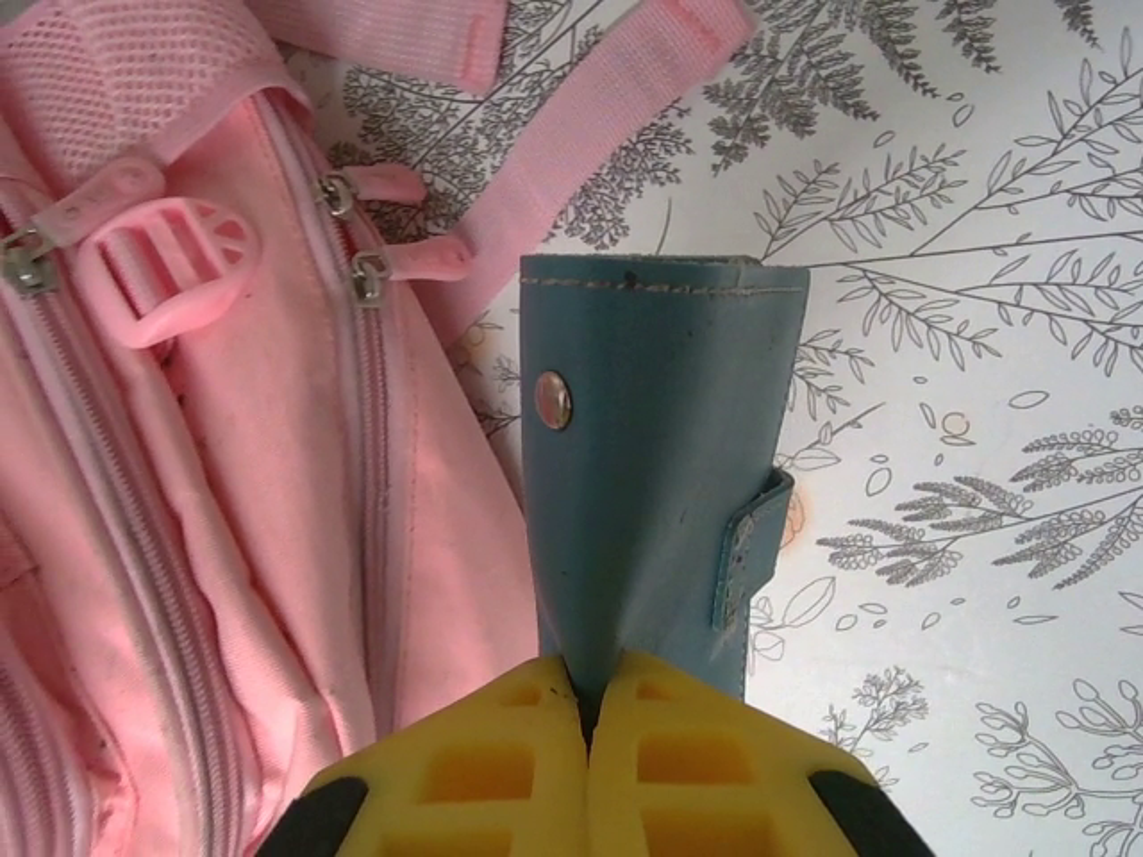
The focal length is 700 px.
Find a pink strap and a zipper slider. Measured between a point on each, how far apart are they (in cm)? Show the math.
Pink strap: at (668, 45), depth: about 17.9 cm
Zipper slider: at (129, 183), depth: about 17.9 cm
Difference in the image plane: about 14.4 cm
Depth difference = 17.9 - 17.9 = 0.0 cm
Straight-line distance = sqrt(difference in the image plane^2 + depth difference^2) = sqrt(14.4^2 + 0.0^2) = 14.4 cm
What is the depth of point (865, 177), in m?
0.17
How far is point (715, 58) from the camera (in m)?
0.18
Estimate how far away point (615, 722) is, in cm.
7.2
